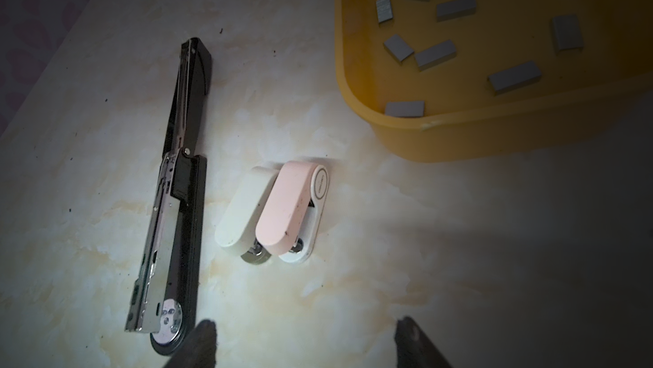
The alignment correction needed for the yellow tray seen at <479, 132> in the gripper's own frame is 88 mm right and 34 mm up.
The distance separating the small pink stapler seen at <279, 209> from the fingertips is 99 mm.
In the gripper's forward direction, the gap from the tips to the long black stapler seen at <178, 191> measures 156 mm.
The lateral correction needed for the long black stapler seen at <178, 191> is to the left.
